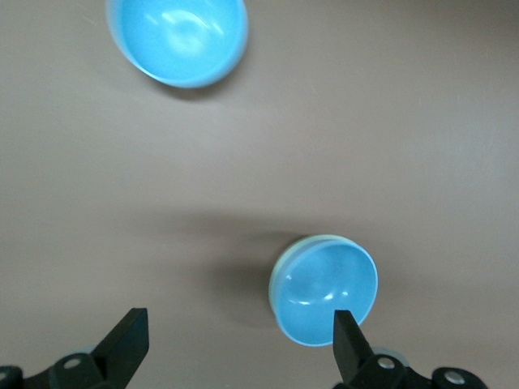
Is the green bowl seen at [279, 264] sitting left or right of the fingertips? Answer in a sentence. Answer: The side of the gripper that the green bowl seen at [279, 264] is on is the right.
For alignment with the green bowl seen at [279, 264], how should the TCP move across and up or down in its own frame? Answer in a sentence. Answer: In the tool frame, pointing the fingers straight at the green bowl seen at [279, 264] calls for a shift of 0.031m right and 0.039m down.
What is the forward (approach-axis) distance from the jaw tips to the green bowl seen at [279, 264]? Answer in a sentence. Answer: In the pointing direction, the distance still to close between the jaws and the green bowl seen at [279, 264] is 0.219m.
